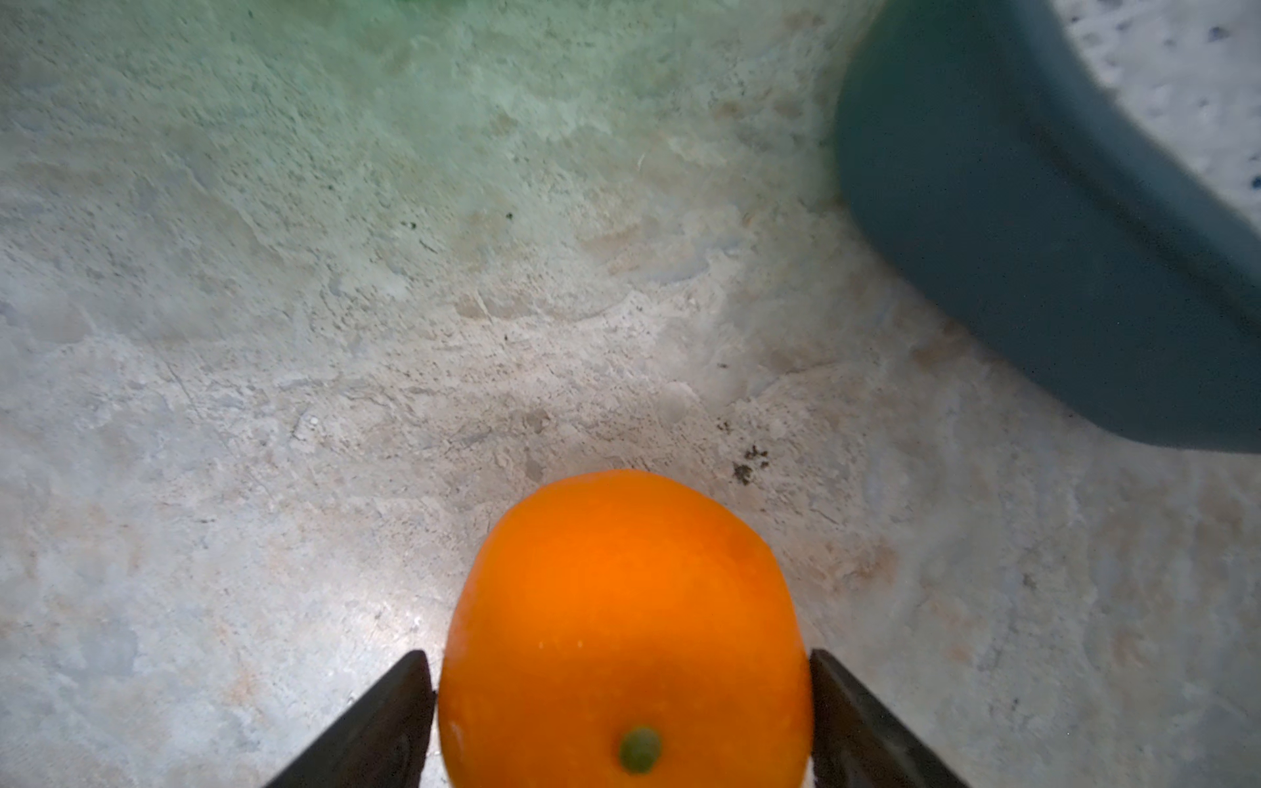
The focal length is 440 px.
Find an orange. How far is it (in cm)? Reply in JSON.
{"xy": [628, 663], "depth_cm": 6.9}
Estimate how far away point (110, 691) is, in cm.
12.1
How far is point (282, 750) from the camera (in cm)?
12.3
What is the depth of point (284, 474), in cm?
12.6
